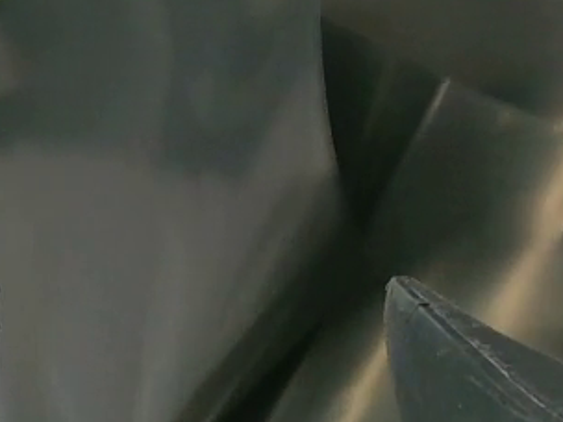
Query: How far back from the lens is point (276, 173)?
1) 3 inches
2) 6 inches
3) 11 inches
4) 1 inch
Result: 3
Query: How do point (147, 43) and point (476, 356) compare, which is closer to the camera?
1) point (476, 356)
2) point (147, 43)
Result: 1
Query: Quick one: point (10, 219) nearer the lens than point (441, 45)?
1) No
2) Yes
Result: 1
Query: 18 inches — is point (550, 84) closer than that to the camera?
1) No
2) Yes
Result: 2
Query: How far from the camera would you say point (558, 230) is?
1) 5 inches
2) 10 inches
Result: 2
